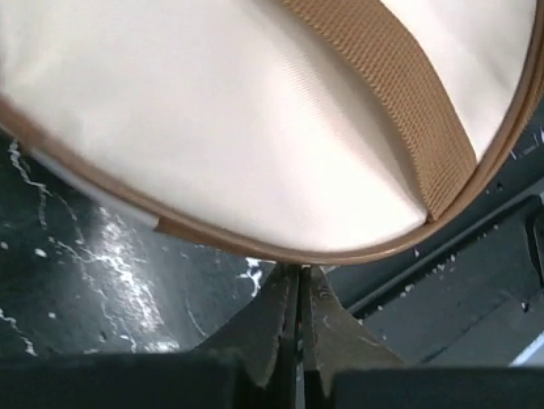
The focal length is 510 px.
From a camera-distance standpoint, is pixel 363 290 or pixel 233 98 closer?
pixel 233 98

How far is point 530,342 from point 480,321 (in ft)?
0.246

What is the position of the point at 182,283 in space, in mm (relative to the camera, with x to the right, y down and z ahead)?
(-47, 42, 276)

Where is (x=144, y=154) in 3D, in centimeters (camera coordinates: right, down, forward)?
(-2.9, -1.1, 11.8)

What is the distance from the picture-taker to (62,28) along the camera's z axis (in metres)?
0.112

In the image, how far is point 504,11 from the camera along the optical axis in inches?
6.17

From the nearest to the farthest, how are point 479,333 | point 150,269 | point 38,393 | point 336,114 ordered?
1. point 38,393
2. point 336,114
3. point 150,269
4. point 479,333

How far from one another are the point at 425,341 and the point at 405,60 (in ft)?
0.923

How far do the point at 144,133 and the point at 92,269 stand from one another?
154mm

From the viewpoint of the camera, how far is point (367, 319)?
1.115 feet

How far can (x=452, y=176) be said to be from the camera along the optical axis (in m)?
0.148

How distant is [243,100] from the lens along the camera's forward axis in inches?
4.99

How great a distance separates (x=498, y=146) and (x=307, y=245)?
0.073 meters

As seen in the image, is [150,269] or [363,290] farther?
[363,290]

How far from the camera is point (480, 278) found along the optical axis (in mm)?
397

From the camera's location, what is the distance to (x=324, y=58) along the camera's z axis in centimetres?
13.5

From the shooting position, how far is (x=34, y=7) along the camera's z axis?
0.362ft

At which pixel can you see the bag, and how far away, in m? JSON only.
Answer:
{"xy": [218, 59], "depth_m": 0.124}
